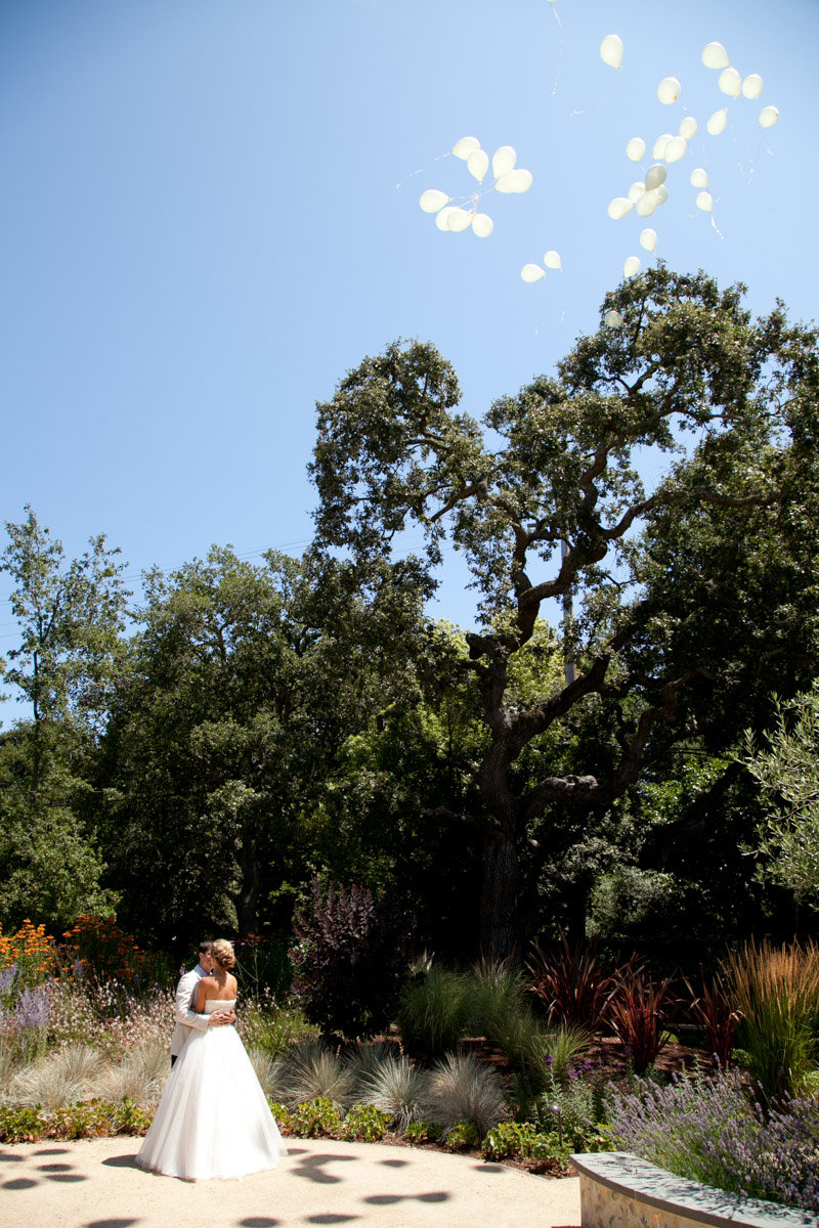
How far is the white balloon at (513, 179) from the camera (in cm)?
490.2
